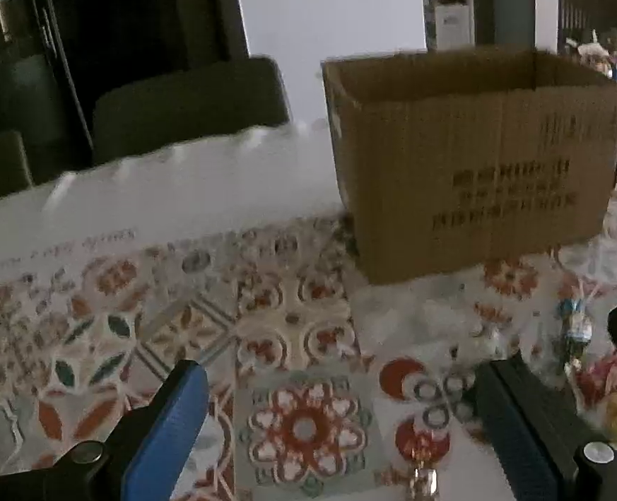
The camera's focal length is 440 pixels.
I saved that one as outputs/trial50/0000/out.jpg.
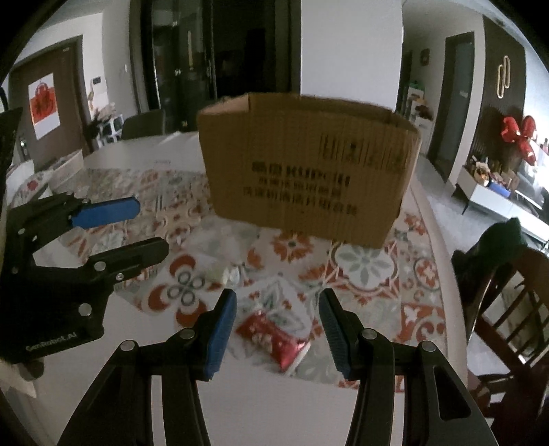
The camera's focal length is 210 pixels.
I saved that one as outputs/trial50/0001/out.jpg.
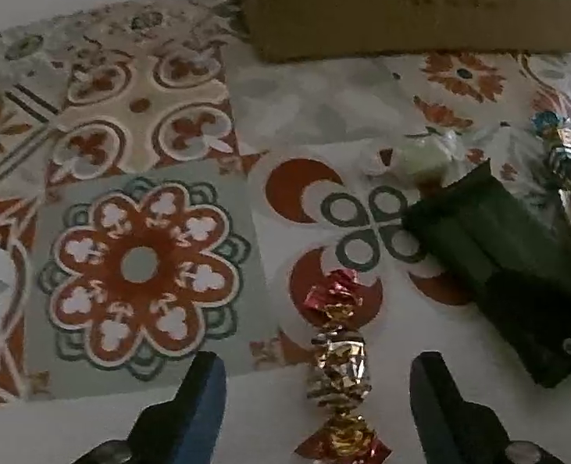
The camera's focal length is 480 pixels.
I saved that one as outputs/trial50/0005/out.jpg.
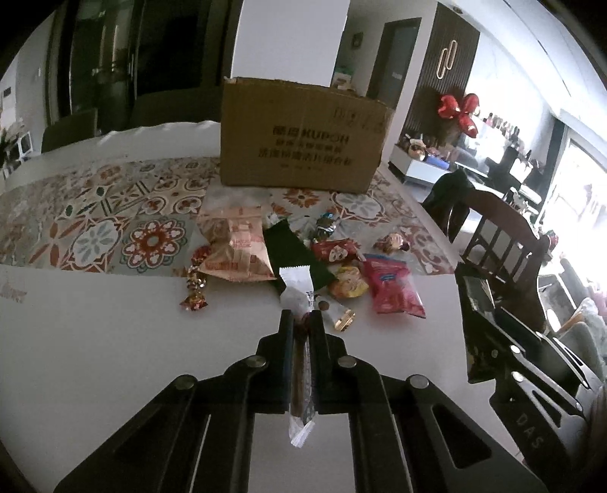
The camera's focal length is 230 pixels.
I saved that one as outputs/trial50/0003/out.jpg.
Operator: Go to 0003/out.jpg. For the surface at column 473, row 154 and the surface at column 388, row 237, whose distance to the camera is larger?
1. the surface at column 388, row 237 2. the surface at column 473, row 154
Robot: 2.
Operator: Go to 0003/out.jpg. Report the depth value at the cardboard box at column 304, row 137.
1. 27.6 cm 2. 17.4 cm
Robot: 1.
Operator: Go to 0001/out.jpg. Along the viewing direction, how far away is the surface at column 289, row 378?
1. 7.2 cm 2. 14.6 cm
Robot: 2.
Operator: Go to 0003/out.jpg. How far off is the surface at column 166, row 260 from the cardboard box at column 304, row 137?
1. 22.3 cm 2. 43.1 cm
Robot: 1.
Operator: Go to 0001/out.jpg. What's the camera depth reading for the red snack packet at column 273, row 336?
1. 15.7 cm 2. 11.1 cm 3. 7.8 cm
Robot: 1.
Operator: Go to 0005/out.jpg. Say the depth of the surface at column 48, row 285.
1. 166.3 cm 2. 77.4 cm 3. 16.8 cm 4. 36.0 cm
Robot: 3.
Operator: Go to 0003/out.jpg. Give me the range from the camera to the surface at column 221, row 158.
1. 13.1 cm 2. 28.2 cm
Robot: 2.
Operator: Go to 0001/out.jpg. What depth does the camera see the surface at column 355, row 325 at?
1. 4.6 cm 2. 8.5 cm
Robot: 2.
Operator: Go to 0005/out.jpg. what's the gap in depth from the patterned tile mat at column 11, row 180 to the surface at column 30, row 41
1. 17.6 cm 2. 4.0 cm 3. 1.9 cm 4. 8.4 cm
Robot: 4.
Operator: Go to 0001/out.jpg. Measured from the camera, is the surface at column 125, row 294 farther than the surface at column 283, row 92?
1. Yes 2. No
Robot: 2.
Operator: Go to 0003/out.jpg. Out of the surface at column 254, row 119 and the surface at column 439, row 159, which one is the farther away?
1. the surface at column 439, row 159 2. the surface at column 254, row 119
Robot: 1.
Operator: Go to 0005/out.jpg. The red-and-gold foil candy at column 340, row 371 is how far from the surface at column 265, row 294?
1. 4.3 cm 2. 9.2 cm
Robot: 1.
